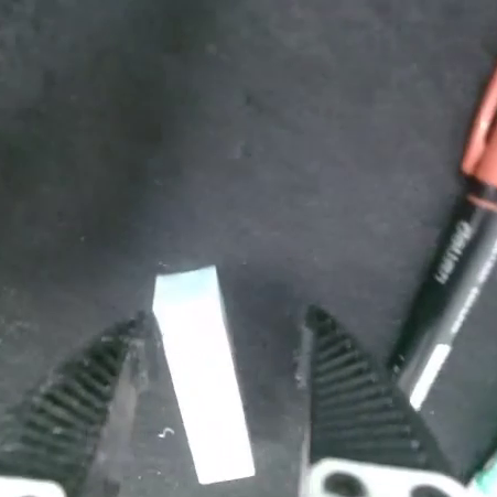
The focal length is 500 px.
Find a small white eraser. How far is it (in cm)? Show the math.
Location: (201, 376)
Opposite edges: (172, 383), (233, 371)
Size in the image = sqrt((233 - 172)**2 + (383 - 371)**2) = 62 px
True size ~ 1.5 cm
Depth = focal length * true size / size in the image = 500 * 1.5 / 62 = 12.1 cm
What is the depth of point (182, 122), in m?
0.11
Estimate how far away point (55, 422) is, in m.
0.09
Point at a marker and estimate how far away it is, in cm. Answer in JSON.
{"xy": [479, 237], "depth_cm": 10.7}
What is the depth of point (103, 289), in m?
0.13
